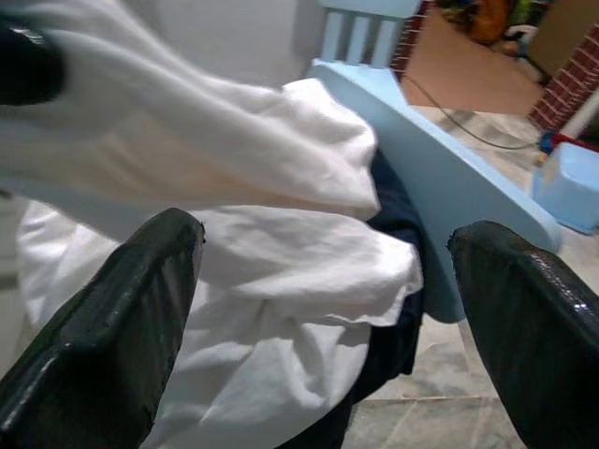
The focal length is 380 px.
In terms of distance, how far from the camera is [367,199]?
318mm

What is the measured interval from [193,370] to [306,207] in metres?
0.129

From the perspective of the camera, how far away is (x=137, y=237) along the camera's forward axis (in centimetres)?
8.1

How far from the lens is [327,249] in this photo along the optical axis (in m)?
0.249

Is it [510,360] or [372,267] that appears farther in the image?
[372,267]

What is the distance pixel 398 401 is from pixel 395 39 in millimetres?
1143

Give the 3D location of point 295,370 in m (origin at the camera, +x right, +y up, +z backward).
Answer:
(-0.003, -0.090, -0.227)

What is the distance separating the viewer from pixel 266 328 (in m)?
0.224

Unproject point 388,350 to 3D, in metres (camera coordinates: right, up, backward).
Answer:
(0.070, -0.102, -0.299)

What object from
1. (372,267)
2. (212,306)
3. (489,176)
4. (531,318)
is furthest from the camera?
(489,176)

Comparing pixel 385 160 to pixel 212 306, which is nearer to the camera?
pixel 212 306

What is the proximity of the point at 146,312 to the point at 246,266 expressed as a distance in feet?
0.510

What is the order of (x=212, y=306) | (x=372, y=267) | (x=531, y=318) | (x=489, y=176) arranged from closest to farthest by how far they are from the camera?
(x=531, y=318) < (x=212, y=306) < (x=372, y=267) < (x=489, y=176)

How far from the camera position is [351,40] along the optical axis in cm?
130.1

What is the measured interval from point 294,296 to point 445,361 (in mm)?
871

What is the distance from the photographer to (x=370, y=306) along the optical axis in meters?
0.254

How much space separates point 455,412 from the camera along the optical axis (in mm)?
875

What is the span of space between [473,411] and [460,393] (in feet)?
0.143

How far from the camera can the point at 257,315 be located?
0.730 ft

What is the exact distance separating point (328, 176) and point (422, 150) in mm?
169

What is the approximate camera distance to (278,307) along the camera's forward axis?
0.225 m

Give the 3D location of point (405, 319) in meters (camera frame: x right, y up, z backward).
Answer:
(0.086, -0.081, -0.311)

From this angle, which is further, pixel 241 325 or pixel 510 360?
pixel 241 325
